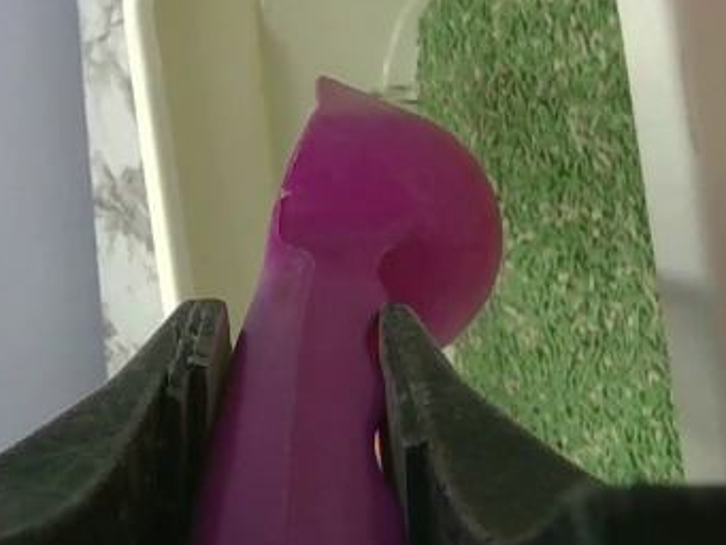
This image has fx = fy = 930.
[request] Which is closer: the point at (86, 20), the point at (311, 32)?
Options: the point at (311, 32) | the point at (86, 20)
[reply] the point at (311, 32)
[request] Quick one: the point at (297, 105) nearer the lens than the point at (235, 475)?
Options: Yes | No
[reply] No
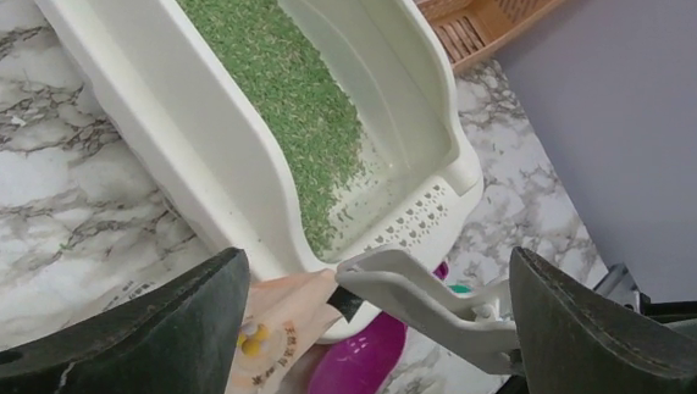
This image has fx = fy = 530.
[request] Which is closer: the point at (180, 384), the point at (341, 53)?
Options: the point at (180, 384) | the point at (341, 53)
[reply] the point at (180, 384)
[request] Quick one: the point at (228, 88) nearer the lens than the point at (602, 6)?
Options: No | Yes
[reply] Yes
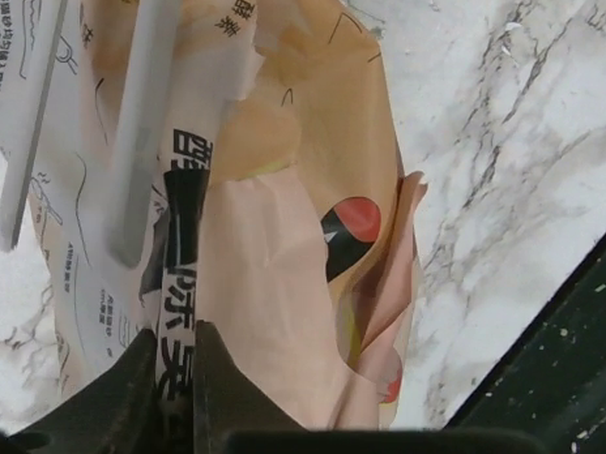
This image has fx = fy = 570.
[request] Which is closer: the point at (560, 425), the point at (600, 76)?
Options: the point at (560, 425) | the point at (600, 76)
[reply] the point at (600, 76)
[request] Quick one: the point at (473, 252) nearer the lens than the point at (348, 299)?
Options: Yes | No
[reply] No
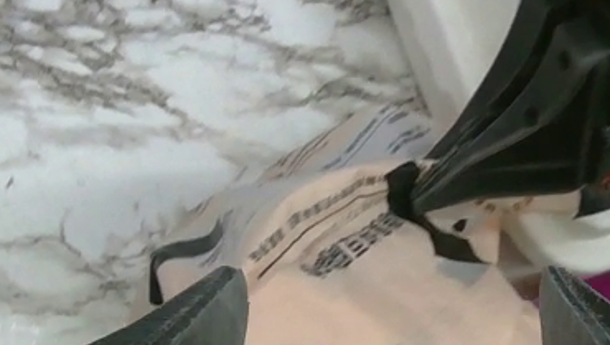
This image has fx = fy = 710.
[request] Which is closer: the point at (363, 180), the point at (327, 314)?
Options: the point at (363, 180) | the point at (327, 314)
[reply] the point at (327, 314)
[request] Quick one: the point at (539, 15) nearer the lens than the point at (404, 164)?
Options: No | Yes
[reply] Yes
